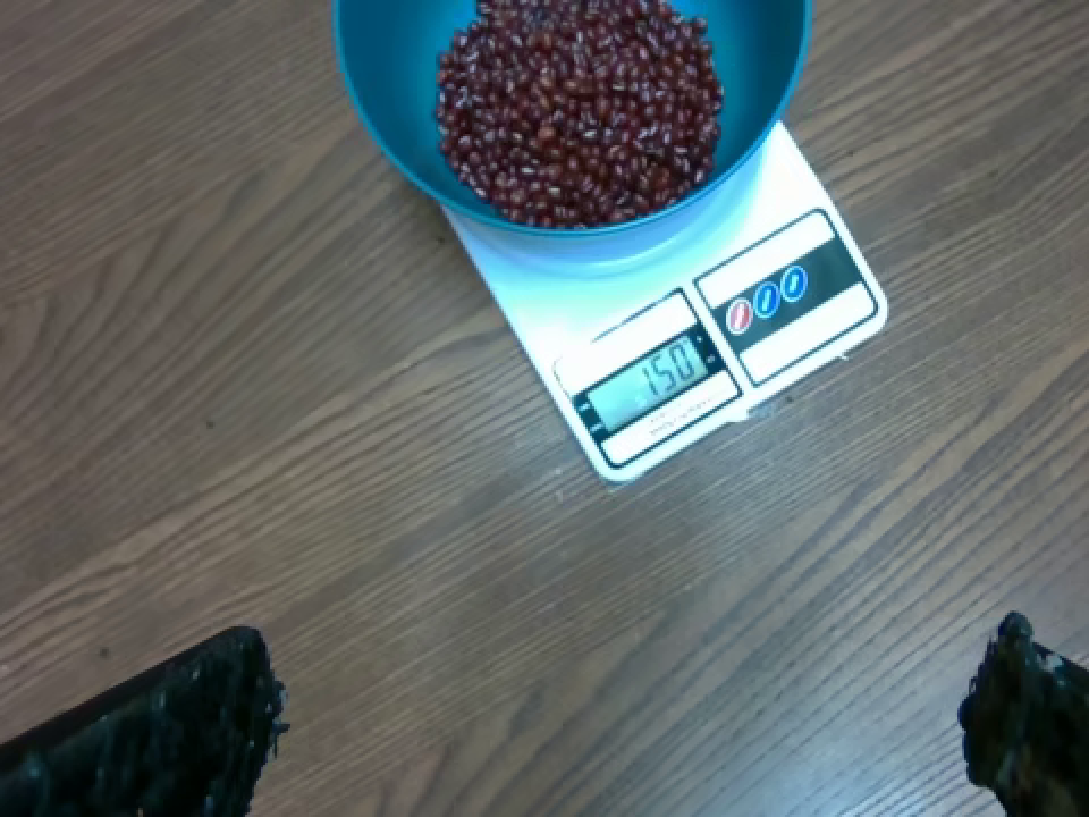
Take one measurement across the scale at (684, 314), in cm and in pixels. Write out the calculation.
True span ≈ 15.2 cm
Edge pixels: (530, 354), (822, 188)
Span in pixels = sqrt((822 - 530)^2 + (354 - 188)^2) = 336 px
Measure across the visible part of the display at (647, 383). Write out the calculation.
True span ≈ 5.1 cm
Edge pixels: (599, 412), (697, 355)
Span in pixels = sqrt((697 - 599)^2 + (412 - 355)^2) = 113 px
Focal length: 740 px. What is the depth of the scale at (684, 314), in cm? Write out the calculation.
Depth = focal length * true span / span in pixels = 740 * 15.2 / 336 = 33.5 cm
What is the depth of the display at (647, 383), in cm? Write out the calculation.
Depth = focal length * true span / span in pixels = 740 * 5.1 / 113 = 33.4 cm
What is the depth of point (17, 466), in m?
0.348
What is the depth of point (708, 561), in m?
0.342
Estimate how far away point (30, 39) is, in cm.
36.5
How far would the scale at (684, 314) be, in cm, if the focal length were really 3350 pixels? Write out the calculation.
Depth = focal length * true span / span in pixels = 3350 * 15.2 / 336 = 151.5 cm
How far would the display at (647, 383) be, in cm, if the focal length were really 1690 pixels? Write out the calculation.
Depth = focal length * true span / span in pixels = 1690 * 5.1 / 113 = 76.3 cm
